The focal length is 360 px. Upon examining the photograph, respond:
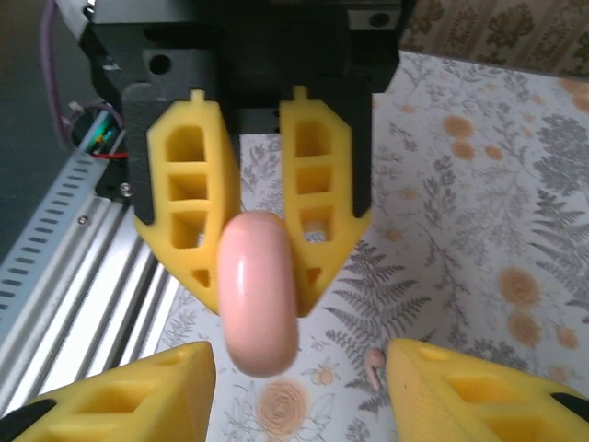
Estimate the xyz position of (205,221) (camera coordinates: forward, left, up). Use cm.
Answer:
(10.5, 2.7, 0.0)

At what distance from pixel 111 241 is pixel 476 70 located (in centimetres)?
53.7

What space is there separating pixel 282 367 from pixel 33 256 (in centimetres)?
34.5

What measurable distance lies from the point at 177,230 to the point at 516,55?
695mm

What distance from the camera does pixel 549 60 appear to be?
0.59m

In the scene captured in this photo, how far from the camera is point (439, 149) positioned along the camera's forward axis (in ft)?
1.44

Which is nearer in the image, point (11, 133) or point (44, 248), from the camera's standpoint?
point (44, 248)

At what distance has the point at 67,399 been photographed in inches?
2.52

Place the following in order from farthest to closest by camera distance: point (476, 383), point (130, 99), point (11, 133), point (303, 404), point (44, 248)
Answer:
point (11, 133) → point (44, 248) → point (303, 404) → point (130, 99) → point (476, 383)

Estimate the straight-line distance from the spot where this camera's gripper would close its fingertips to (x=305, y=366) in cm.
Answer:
22.4

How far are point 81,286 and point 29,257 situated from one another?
62 mm

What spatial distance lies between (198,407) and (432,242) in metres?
0.33

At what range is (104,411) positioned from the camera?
6.8 cm

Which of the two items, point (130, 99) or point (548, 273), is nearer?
point (130, 99)

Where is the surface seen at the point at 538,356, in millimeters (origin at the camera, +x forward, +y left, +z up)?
(315, -215, -121)

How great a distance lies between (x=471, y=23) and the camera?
1.856 feet

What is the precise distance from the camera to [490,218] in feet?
1.27

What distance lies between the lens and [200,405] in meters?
0.08

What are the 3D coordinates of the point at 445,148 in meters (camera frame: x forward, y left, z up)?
(0.439, -0.182, 0.088)

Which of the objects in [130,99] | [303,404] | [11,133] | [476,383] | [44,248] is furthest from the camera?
[11,133]

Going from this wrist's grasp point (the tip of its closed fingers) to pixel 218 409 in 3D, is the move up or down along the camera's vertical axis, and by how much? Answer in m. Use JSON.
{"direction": "down", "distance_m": 0.112}

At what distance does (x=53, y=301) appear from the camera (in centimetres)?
31.5

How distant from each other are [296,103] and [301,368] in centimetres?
25.4

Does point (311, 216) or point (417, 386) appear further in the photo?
point (311, 216)

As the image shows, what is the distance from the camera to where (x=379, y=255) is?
1.174 ft

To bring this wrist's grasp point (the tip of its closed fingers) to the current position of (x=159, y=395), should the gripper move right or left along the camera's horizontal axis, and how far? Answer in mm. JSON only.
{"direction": "left", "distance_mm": 26}

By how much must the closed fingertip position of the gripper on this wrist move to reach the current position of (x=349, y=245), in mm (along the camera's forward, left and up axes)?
(11, -14, 28)
